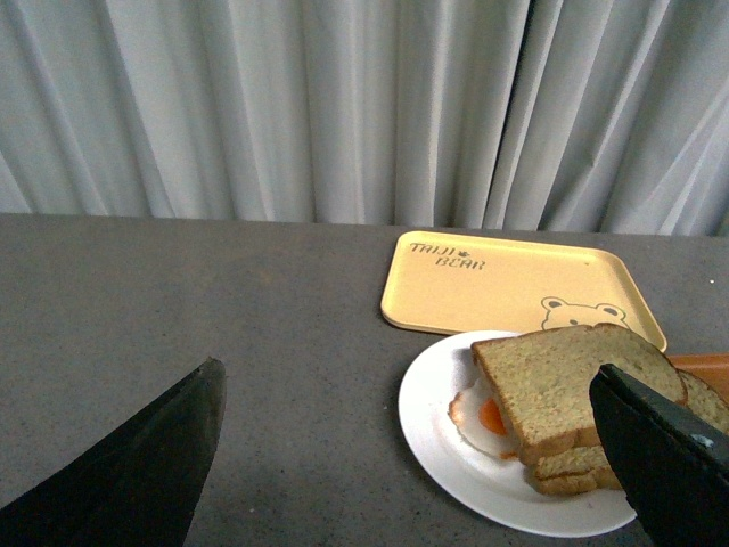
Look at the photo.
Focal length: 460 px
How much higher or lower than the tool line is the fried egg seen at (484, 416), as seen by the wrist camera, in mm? 224mm down
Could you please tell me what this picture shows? It shows a white plate of sliced bread and what looks like a fried egg on a dark tabletop, with a yellow tray behind it and dark gripper fingers in the foreground.
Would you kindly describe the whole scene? A dark grey table stands in front of a pale curtain, and its left side is mostly empty. On the right, a white plate holds slices of bread and what appears to be a fried egg, with a yellow tray bearing a bear design behind it and a brownish-orange object partly hidden at the right edge. Two dark gripper fingers reach in from the lower left and lower right.
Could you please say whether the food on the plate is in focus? Yes, it looks reasonably sharp.
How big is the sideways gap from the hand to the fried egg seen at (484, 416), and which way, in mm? 94mm right
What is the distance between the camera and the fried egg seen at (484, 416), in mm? 387mm
